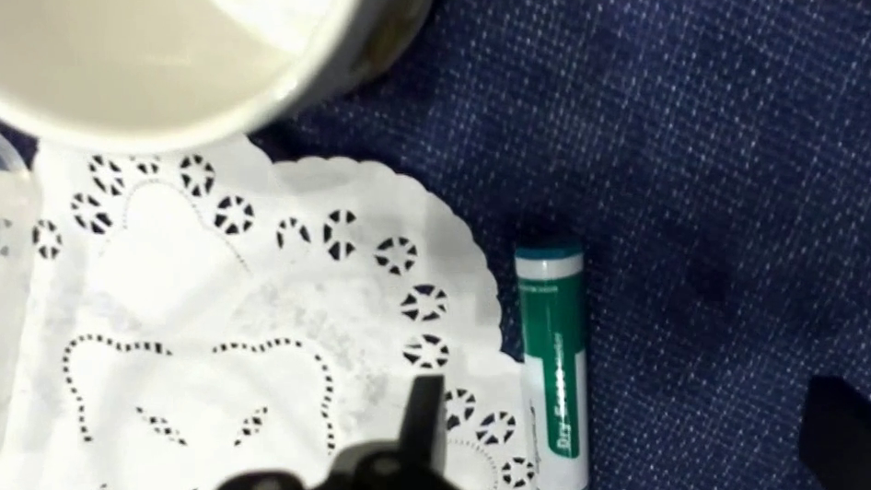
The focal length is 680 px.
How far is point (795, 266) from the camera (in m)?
0.193
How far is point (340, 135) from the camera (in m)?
0.198
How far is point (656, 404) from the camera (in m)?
0.214
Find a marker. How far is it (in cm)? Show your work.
Pixel: (555, 377)
Edge pixels: (526, 395), (586, 393)
Apparent size = sqrt((586 - 526)^2 + (395 - 393)^2) = 60 px
True size ≈ 1.8 cm
Depth = focal length * true size / apparent size = 680 * 1.8 / 60 = 20.4 cm
